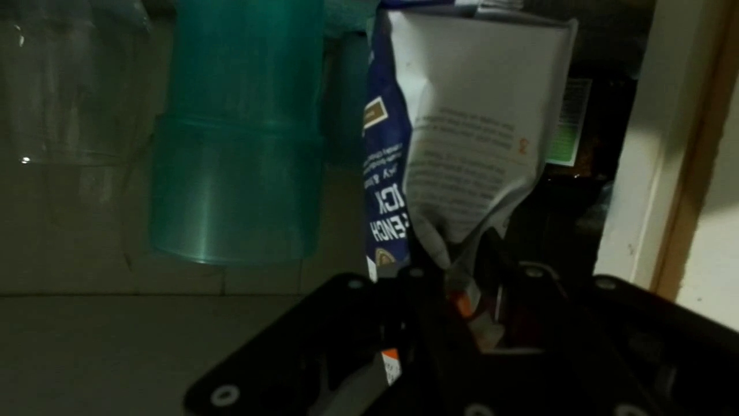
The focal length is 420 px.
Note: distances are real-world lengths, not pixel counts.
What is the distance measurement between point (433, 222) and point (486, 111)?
1.63 inches

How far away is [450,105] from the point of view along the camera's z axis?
0.14 m

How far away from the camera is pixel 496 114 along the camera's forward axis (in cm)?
14.3

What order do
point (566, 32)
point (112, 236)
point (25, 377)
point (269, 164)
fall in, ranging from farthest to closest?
1. point (112, 236)
2. point (25, 377)
3. point (269, 164)
4. point (566, 32)

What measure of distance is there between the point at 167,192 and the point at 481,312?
0.15m

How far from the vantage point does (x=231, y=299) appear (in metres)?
0.44

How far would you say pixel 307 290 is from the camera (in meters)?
0.45

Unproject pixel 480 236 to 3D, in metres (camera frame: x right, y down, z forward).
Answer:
(0.039, 0.010, 0.153)

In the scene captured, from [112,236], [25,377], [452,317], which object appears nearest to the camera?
[452,317]

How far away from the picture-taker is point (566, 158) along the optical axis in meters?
0.34

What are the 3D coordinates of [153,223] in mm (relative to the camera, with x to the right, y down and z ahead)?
(-105, 7, 205)

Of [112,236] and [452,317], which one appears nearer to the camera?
[452,317]

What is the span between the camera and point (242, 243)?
0.665 feet

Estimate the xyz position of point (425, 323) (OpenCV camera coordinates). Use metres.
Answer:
(0.012, 0.026, 0.095)

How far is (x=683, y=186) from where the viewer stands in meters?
0.17

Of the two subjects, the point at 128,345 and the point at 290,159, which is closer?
the point at 290,159

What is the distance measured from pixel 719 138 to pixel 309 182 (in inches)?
6.87

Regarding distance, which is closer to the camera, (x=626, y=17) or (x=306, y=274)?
(x=626, y=17)

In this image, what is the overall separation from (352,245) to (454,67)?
32.5 centimetres

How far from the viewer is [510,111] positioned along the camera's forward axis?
0.14 m

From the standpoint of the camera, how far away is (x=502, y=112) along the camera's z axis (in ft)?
0.47

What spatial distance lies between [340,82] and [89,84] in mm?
165

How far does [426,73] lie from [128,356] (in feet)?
1.12
